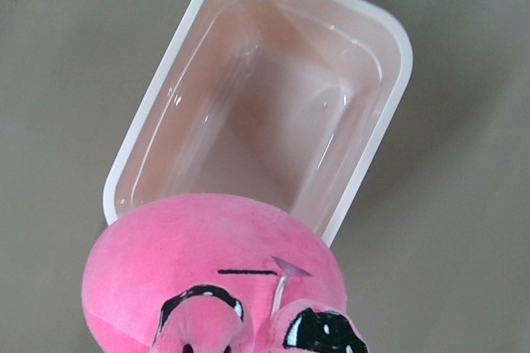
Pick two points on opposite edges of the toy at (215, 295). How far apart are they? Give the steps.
Actual span ≈ 15.7 cm
Opposite edges: (85, 274), (346, 316)
Span in pixels = √((346 - 85)² + (316 - 274)²) = 264 px
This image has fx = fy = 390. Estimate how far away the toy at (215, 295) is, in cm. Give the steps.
Distance from the camera = focal length × actual span / span in pixels = 390 × 15.7 / 264 = 23.2 cm
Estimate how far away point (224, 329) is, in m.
0.17
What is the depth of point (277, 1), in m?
0.43
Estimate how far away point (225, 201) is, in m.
0.27
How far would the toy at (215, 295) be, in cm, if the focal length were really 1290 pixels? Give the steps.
Distance from the camera = focal length × actual span / span in pixels = 1290 × 15.7 / 264 = 76.7 cm
